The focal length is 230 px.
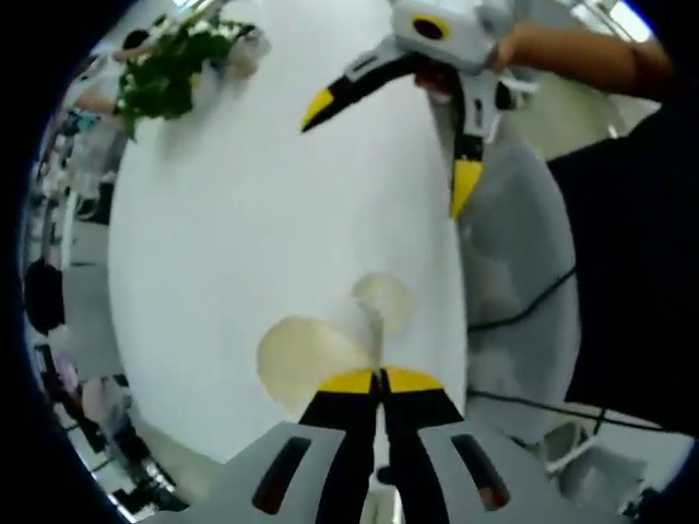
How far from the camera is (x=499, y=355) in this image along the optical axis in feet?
1.086

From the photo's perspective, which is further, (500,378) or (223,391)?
(223,391)

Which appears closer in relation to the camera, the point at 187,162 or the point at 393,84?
the point at 393,84

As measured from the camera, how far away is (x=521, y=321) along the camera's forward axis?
0.293m

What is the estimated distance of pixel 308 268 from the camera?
0.380 metres

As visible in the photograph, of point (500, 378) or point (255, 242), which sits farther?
point (255, 242)

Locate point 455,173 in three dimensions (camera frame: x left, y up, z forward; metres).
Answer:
(-0.062, 0.072, 0.157)

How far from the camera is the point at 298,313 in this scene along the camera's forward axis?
1.252 feet

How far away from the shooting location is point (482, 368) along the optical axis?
14.17 inches

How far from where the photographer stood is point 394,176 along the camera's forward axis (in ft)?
1.214

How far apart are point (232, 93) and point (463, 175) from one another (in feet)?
2.118

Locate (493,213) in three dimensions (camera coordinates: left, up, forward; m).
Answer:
(-0.189, 0.087, 0.325)

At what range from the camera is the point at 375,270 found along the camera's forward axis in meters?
0.372

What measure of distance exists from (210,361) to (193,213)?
0.337 meters

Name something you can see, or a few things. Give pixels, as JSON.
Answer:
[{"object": "held paper cup", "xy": [311, 360]}]

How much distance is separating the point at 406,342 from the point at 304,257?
22.2cm

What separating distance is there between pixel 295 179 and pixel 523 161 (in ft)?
1.213

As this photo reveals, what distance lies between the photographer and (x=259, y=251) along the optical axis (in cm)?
38.7
